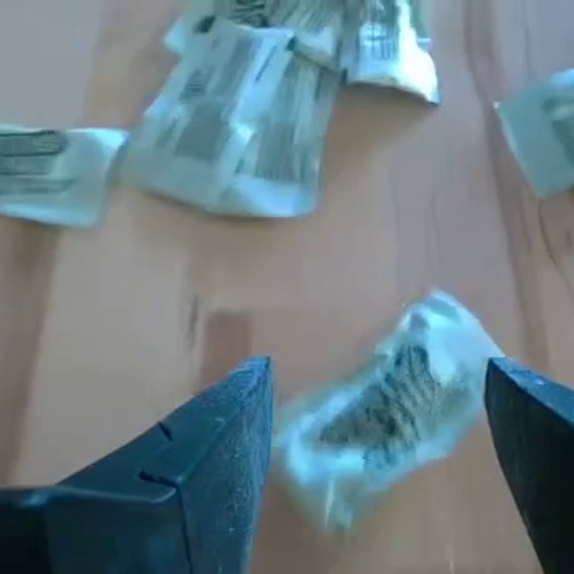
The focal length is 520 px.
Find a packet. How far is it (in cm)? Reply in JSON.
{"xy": [383, 421], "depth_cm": 12.4}
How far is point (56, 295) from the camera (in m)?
0.141
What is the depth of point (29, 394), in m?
0.131
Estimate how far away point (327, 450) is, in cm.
12.2
